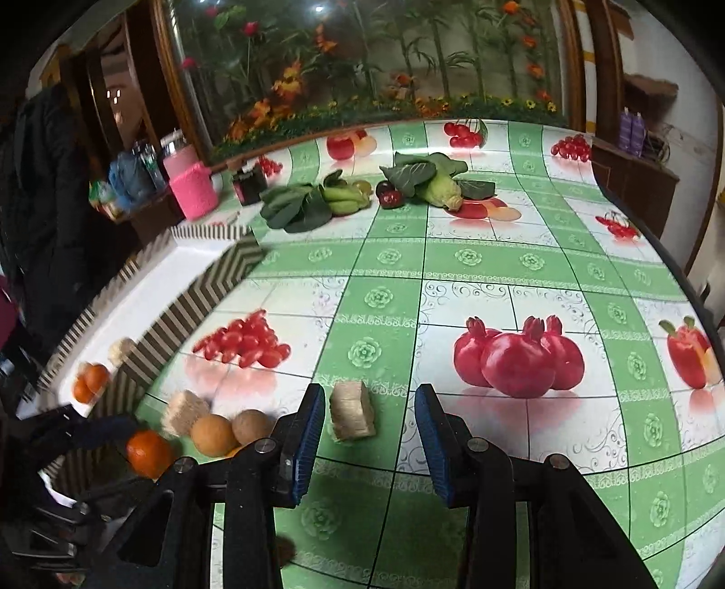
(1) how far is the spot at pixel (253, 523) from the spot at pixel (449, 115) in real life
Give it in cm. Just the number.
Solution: 125.8
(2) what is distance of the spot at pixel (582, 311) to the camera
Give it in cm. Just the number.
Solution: 16.2
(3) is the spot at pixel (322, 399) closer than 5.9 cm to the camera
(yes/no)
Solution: No
